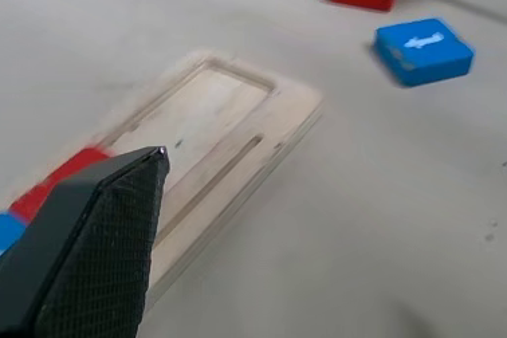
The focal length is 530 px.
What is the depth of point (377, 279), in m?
0.142
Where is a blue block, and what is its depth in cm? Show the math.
Position in the image: (421, 51)
Endpoints: (382, 59), (464, 43)
Apparent span = sqrt((464 - 382)^2 + (59 - 43)^2) = 84 px
Physical span: about 3.3 cm
Depth = focal length * physical span / apparent span = 530 * 3.3 / 84 = 20.8 cm
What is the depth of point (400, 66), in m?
0.206
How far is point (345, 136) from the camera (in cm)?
18.5
